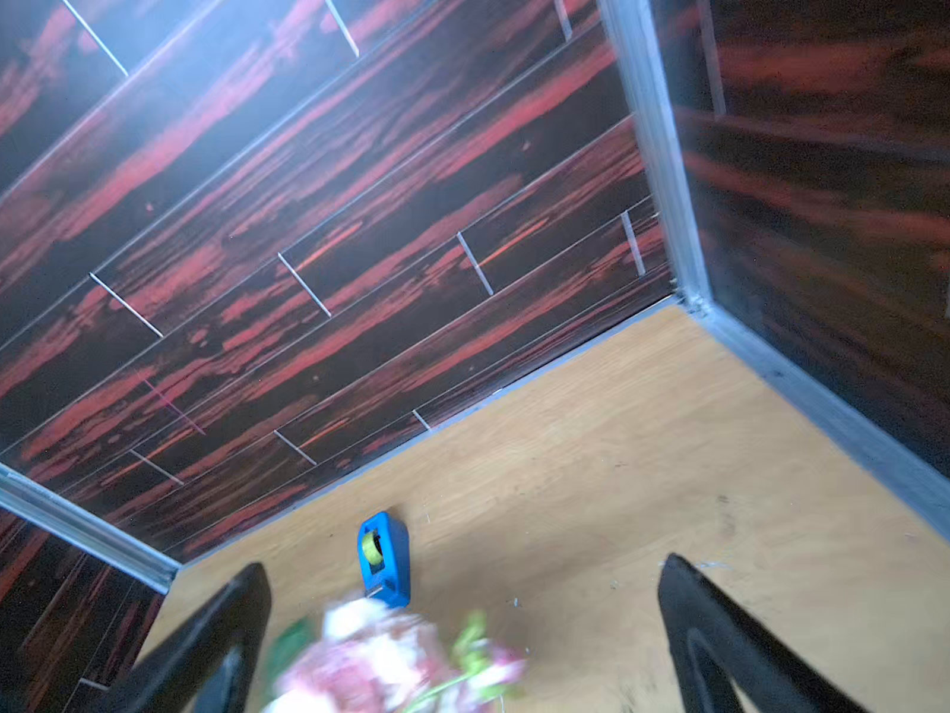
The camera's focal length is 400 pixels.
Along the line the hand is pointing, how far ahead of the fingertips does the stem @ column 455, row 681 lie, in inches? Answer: about 3.1 in
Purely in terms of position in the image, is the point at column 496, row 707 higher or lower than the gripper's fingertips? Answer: lower
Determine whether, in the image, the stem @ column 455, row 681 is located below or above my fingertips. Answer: below
